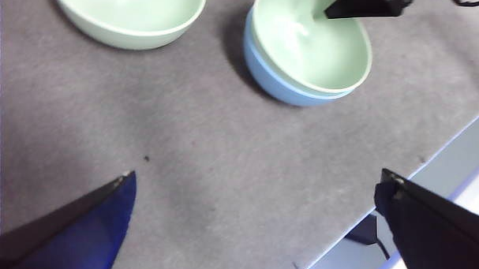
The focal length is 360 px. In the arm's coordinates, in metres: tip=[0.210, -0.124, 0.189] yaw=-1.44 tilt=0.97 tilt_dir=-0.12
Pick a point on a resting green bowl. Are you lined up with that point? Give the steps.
Resting green bowl: pixel (321, 54)
Where the gripper would land, going straight down: (177, 266)
Offset right in the image ≈ 0.139 m
Offset up in the image ≈ 0.239 m
Image right, in the arm's axes = (cos(yaw), sin(yaw)) = (cos(-1.44), sin(-1.44)) = (0.130, -0.991)
Image up, in the arm's axes = (-sin(yaw), cos(yaw)) = (0.991, 0.130)
Move = offset right * image right + offset up * image up = 0.139 * (0.130, -0.991) + 0.239 * (0.991, 0.130) = (0.255, -0.107) m
Target = tip + move = (0.210, -0.124) + (0.255, -0.107) = (0.465, -0.231) m
Distance to move = sqrt(0.255^2 + (-0.107)^2) = 0.277 m
Lined up (within 0.02 m)? 0.277 >= 0.02, so no
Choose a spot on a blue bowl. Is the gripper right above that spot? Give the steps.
Blue bowl: pixel (265, 76)
Where the gripper would land, going straight down: (177, 266)
Offset right in the image ≈ 0.059 m
Offset up in the image ≈ 0.171 m
Image right, in the arm's axes = (cos(yaw), sin(yaw)) = (cos(-1.44), sin(-1.44)) = (0.130, -0.991)
Image up, in the arm's axes = (-sin(yaw), cos(yaw)) = (0.991, 0.130)
Move = offset right * image right + offset up * image up = 0.059 * (0.130, -0.991) + 0.171 * (0.991, 0.130) = (0.177, -0.036) m
Target = tip + move = (0.210, -0.124) + (0.177, -0.036) = (0.387, -0.160) m
Distance to move = sqrt(0.177^2 + (-0.036)^2) = 0.181 m
Lined up (within 0.02 m)? 0.181 >= 0.02, so no
